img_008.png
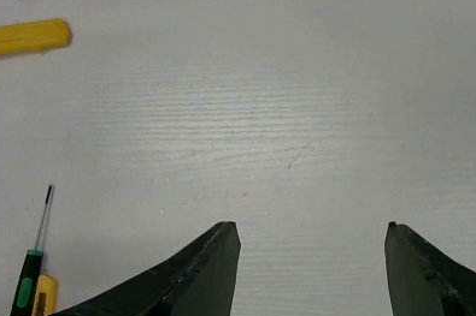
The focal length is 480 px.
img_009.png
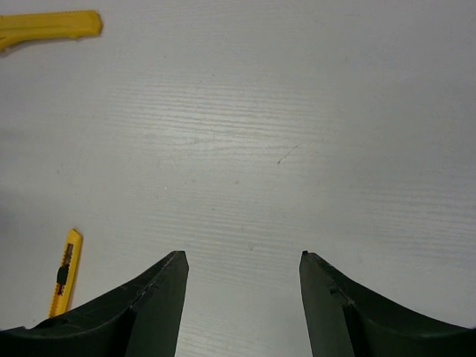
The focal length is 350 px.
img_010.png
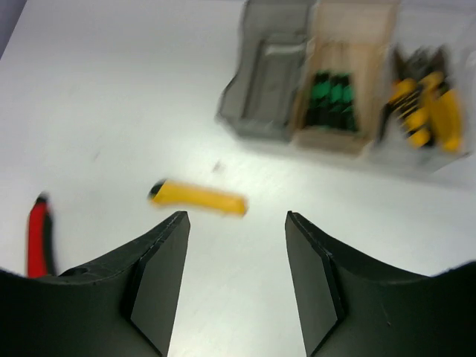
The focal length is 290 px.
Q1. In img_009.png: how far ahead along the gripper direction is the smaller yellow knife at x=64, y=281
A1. approximately 7.0 cm

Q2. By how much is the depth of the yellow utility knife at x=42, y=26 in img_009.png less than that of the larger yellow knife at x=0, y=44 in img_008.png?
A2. 5.2 cm

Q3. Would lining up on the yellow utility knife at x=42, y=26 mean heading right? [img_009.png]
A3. nope

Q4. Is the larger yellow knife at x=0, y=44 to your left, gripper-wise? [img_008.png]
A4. yep

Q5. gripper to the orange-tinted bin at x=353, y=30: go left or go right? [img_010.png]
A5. right

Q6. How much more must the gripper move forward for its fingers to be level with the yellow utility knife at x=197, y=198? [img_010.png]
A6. approximately 13.6 cm

